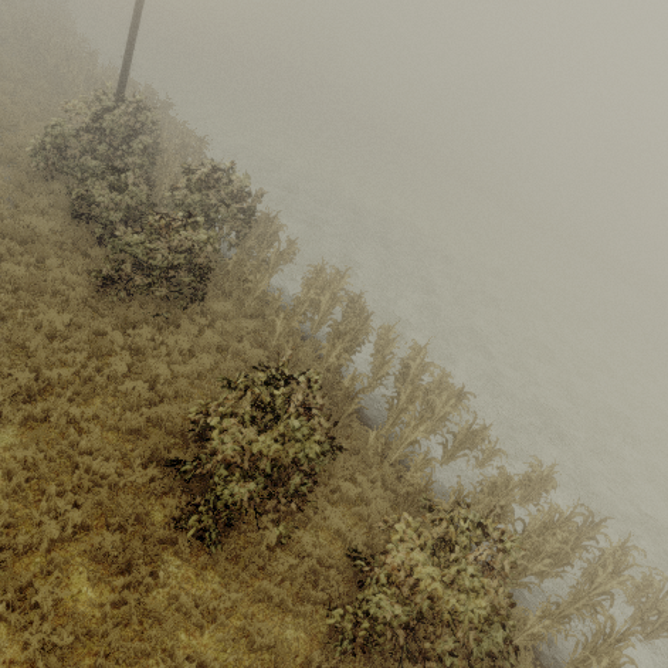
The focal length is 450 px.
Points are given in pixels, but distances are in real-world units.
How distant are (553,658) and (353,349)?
920 cm

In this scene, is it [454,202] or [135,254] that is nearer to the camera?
[135,254]

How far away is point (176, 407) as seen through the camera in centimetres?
932

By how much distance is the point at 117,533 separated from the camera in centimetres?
712

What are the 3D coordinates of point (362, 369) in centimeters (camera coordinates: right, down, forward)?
(95, 116, 1488)

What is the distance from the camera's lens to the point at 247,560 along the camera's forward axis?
753 cm

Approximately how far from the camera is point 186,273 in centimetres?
1402

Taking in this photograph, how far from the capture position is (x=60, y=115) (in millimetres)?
21501

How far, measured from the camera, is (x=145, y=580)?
660 centimetres

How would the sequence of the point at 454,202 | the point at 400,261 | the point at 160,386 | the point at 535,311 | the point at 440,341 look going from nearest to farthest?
the point at 160,386, the point at 440,341, the point at 400,261, the point at 535,311, the point at 454,202

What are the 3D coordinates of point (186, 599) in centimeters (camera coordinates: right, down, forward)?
(-219, 394, 683)

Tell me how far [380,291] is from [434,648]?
16.3 meters

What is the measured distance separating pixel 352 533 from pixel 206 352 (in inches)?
229

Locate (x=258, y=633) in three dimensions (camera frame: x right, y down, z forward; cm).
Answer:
(-113, 451, 690)

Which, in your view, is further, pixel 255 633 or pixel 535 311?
pixel 535 311

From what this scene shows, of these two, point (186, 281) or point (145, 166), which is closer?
point (186, 281)

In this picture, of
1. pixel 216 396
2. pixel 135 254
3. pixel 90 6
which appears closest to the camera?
pixel 216 396

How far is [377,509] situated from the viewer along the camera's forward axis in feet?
32.2
